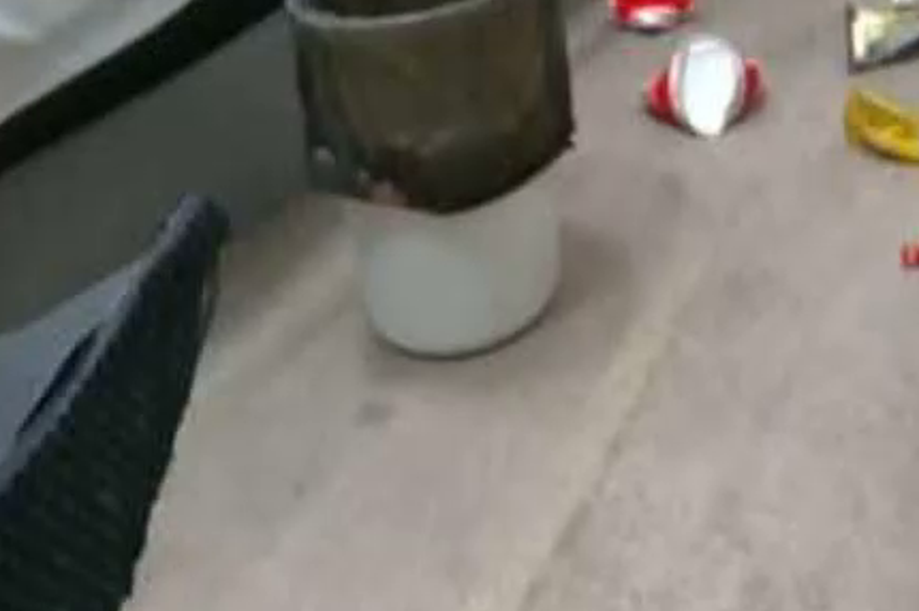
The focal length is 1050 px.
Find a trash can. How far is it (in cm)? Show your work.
Position in the image: (434, 82)
Endpoints: (309, 157), (572, 122)
Apparent span = sqrt((572 - 309)**2 + (157 - 122)**2) = 265 px
Real span ~ 23.6 cm
Distance = focal length * real span / apparent span = 1050 * 23.6 / 265 = 93.5 cm
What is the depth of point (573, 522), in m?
0.797
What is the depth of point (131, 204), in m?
1.088
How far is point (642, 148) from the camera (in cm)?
127.4
